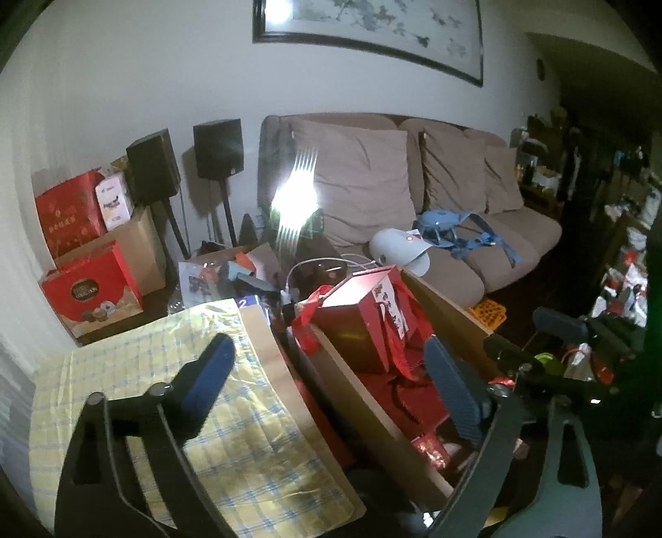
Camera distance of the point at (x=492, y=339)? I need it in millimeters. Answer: 167 mm
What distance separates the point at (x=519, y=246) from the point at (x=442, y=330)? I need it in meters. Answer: 0.965 m
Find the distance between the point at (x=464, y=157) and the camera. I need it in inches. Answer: 47.3 in
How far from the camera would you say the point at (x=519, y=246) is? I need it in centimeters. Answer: 101.4 cm
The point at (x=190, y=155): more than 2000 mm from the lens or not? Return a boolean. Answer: false
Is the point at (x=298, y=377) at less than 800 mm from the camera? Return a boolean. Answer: true
